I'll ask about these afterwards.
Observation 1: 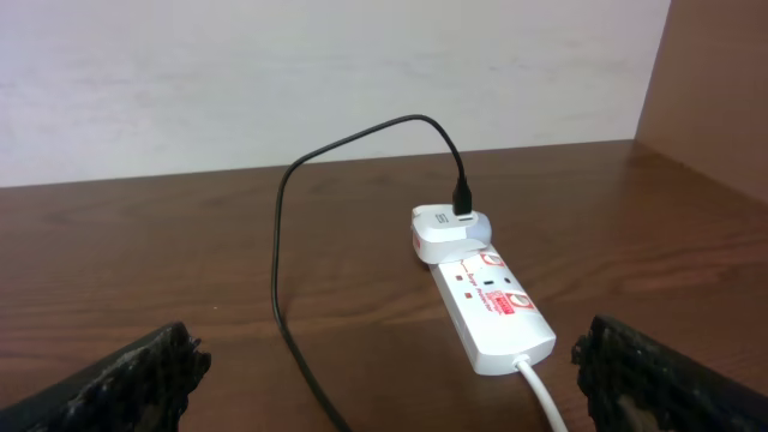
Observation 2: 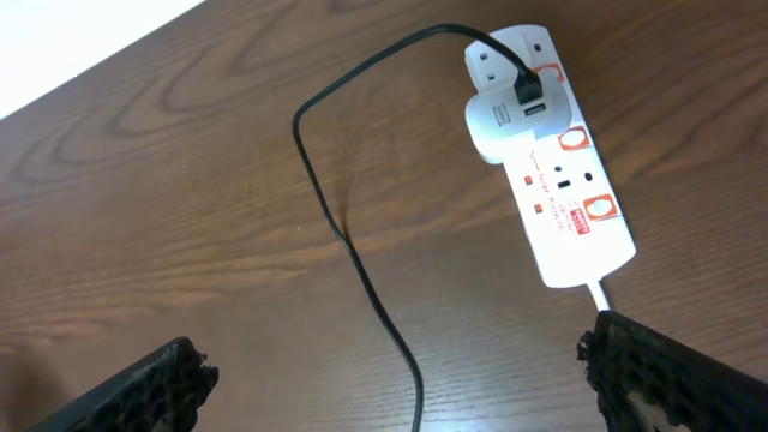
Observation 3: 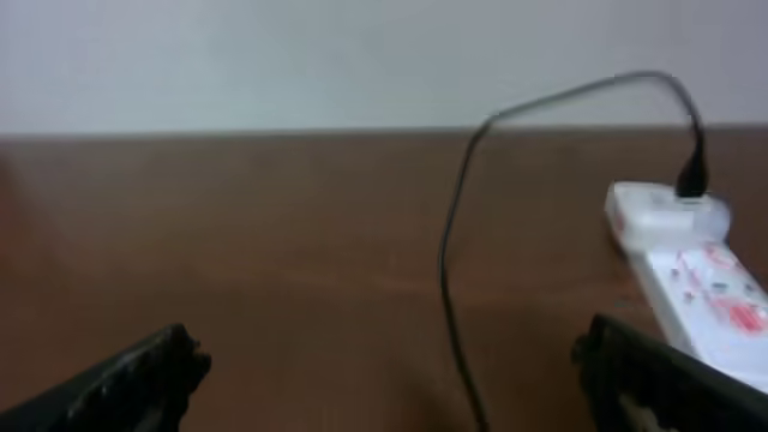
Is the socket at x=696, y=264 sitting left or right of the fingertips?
Relative to the end effector, the socket at x=696, y=264 falls on the right.
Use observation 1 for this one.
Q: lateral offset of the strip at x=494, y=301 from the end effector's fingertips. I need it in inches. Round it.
In the left-right direction, the strip at x=494, y=301 is displaced from the claw by 3 inches right.
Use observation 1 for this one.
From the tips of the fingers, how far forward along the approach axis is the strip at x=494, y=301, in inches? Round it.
Looking down the gripper's axis, the fingertips are behind the strip at x=494, y=301 by 7 inches.
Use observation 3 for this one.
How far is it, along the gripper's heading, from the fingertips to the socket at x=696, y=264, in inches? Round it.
For the fingertips to be even with the socket at x=696, y=264, the arm must advance 7 inches.
